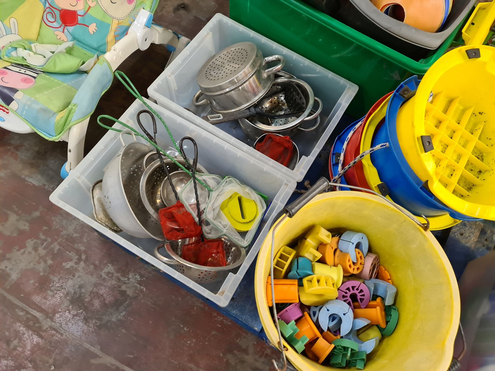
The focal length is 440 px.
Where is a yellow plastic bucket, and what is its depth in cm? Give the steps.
Pixel: (374, 173)
Edges: (364, 126), (436, 229)
Size in the image = sqrt((436 - 364)^2 + (229 - 126)^2) = 126 px
Real size: about 25.2 cm
Depth = focal length * real size / size in the image = 440 * 25.2 / 126 = 88.0 cm
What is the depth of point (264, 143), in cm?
102.5
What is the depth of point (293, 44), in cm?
104.9
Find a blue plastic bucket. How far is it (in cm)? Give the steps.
Pixel: (399, 165)
Edges: (390, 96), (420, 214)
Size in the image = sqrt((420 - 390)^2 + (214 - 96)^2) = 122 px
Real size: about 22.6 cm
Depth = focal length * real size / size in the image = 440 * 22.6 / 122 = 81.5 cm
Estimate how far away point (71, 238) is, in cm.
115.9
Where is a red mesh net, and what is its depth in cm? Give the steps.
Pixel: (205, 253)
Edges: (182, 252), (224, 254)
Size in the image = sqrt((224 - 182)^2 + (254 - 252)^2) = 42 px
Real size: about 8.9 cm
Depth = focal length * real size / size in the image = 440 * 8.9 / 42 = 93.2 cm
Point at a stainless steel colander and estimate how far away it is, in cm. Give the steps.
Pixel: (235, 78)
Edges: (192, 101), (280, 55)
Size in the image = sqrt((280 - 192)^2 + (101 - 55)^2) = 99 px
Real size: about 21.9 cm
Depth = focal length * real size / size in the image = 440 * 21.9 / 99 = 97.3 cm
